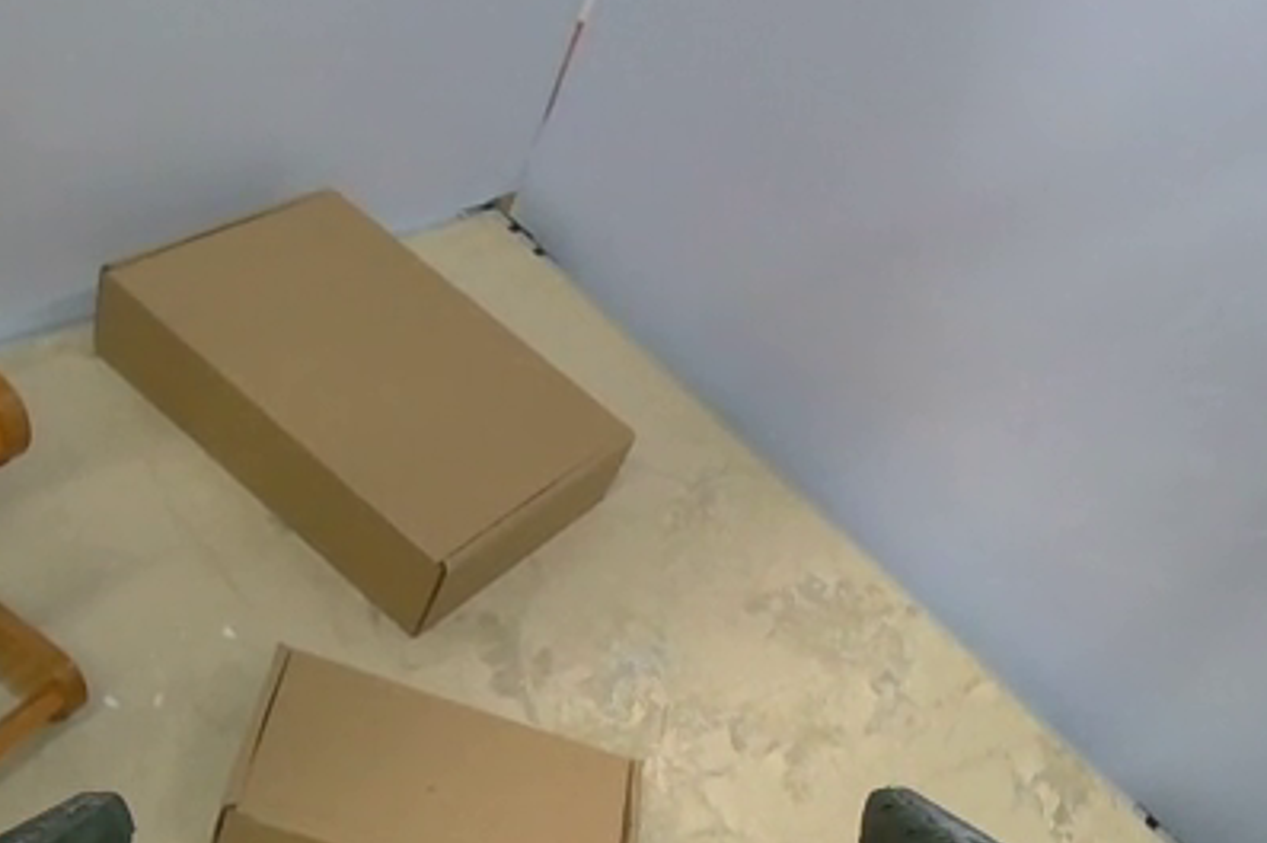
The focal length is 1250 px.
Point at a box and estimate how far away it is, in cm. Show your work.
Location: (371, 407)
Endpoints: (193, 239), (535, 546)
Span in the image = sqrt((535 - 193)^2 + (546 - 239)^2) = 460 px
Real span: about 26.5 cm
Depth = focal length * real span / span in the image = 1250 * 26.5 / 460 = 72.0 cm
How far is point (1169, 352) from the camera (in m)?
0.72
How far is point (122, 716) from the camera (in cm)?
58.4
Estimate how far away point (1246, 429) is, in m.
0.71
